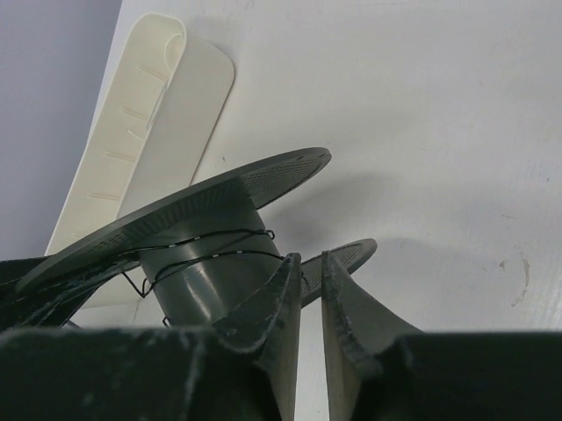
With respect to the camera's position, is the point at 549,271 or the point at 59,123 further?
the point at 59,123

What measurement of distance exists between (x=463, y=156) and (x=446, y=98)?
5.3cm

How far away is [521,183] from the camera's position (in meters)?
0.267

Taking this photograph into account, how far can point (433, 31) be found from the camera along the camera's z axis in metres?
0.321

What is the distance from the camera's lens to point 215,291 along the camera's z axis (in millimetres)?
201

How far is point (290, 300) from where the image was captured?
10.1 cm

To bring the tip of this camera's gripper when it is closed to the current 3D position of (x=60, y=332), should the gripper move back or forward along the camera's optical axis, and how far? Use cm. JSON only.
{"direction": "back", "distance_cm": 11.3}

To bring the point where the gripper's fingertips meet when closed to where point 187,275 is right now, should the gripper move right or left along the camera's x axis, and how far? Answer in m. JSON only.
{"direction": "left", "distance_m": 0.061}

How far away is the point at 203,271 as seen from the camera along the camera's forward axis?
0.663 feet

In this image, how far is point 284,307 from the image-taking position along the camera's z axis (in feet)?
0.298

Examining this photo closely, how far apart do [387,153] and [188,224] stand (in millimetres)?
202

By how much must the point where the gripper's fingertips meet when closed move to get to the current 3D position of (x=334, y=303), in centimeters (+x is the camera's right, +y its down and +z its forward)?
(0.1, 0.4, -5.7)

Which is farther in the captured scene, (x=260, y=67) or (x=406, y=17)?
(x=260, y=67)

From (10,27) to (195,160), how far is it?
1.175 feet

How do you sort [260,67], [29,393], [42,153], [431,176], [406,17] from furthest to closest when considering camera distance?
1. [42,153]
2. [260,67]
3. [406,17]
4. [431,176]
5. [29,393]

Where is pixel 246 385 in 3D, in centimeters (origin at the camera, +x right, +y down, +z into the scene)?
(-0.4, 2.3, 4.9)

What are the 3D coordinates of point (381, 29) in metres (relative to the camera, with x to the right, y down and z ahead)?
(0.095, -0.171, 0.350)

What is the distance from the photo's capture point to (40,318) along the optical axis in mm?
202

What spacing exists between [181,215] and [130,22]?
20.41 inches

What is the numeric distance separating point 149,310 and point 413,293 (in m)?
0.327

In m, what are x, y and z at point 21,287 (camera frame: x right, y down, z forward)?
(-0.119, 0.035, 0.184)

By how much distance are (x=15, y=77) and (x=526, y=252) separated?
2.241 ft

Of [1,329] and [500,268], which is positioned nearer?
[1,329]

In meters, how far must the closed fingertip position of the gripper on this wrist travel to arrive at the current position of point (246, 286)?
0.066

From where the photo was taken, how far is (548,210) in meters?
0.255

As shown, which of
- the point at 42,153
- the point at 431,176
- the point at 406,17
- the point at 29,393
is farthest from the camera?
the point at 42,153

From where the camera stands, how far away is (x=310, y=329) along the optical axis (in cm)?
35.1
